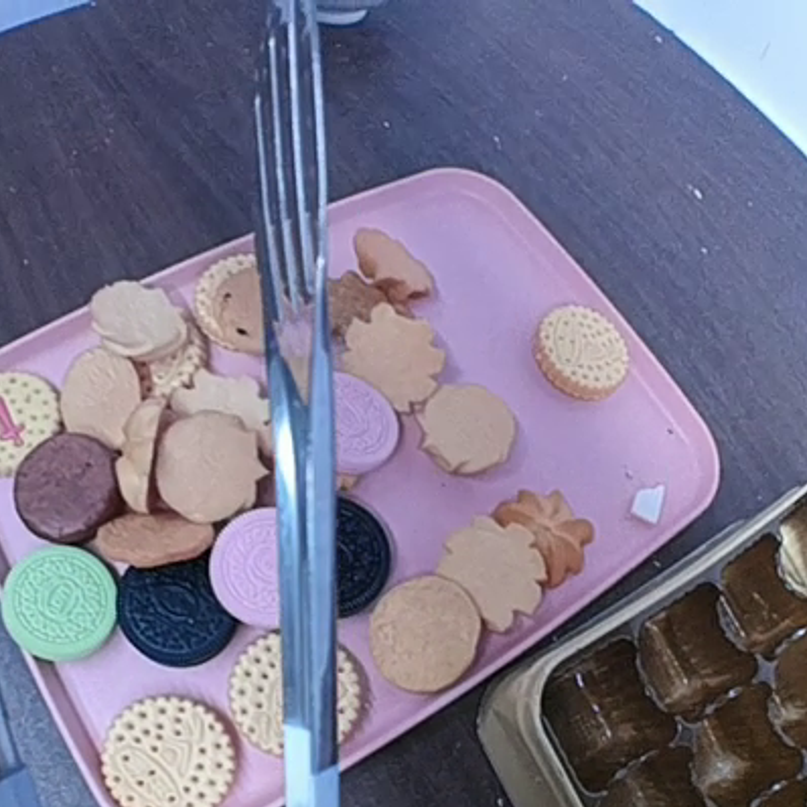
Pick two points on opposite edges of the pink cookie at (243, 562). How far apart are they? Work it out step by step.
Physical size ≈ 3.9 cm
Edges: (242, 516), (245, 624)
Size in the image = sqrt((245 - 242)^2 + (624 - 516)^2) = 108 px
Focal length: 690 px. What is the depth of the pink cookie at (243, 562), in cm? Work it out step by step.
Distance from the camera = focal length * physical size / size in the image = 690 * 3.9 / 108 = 24.9 cm
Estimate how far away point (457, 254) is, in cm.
32.9
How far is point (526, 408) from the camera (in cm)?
29.8
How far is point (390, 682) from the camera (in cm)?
24.4
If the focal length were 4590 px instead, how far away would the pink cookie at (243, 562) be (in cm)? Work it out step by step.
Distance from the camera = focal length * physical size / size in the image = 4590 * 3.9 / 108 = 165.8 cm
